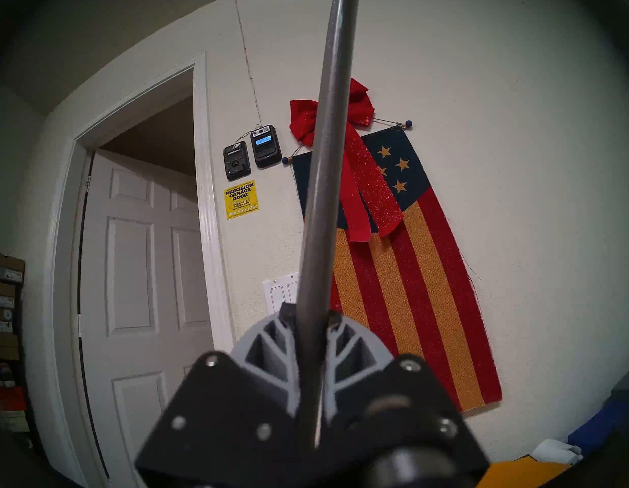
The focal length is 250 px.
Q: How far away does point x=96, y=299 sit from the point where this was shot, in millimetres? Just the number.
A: 191
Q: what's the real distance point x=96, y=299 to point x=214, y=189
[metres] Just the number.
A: 0.147
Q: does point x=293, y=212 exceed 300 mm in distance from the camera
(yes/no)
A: No
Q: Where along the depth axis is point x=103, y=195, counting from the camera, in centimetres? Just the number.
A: 23.3
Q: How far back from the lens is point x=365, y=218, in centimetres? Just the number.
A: 17.2
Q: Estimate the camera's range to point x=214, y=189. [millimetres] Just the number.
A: 216
